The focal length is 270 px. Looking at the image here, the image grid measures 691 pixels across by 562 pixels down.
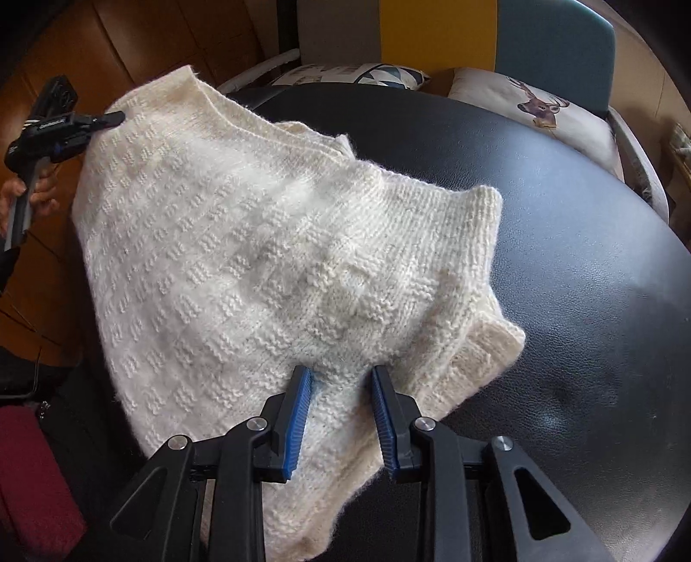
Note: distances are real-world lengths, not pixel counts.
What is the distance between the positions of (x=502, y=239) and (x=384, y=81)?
0.667 meters

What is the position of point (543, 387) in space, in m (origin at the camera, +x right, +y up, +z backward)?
(0.118, -0.050, -0.115)

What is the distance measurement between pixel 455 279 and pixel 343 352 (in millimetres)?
68

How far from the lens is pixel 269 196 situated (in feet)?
0.539

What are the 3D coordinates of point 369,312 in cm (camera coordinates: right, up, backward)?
(1.4, -0.5, -13.0)

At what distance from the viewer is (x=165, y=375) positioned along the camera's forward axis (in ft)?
0.418

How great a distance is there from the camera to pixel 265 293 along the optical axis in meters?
0.141

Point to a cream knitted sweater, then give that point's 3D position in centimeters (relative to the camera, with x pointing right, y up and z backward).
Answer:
[242, 242], at (-6.0, 3.6, -15.2)

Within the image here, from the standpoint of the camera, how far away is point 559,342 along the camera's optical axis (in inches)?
4.87

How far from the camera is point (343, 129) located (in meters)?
0.264

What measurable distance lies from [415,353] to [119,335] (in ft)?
0.608

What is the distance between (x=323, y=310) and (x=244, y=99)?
1.762 ft

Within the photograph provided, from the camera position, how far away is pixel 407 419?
0.274 ft

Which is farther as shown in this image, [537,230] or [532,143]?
[532,143]

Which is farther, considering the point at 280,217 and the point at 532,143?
the point at 532,143

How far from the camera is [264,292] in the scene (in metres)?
0.141

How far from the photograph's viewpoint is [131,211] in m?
0.163

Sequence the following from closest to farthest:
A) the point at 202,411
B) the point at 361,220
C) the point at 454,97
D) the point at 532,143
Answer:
1. the point at 202,411
2. the point at 361,220
3. the point at 532,143
4. the point at 454,97
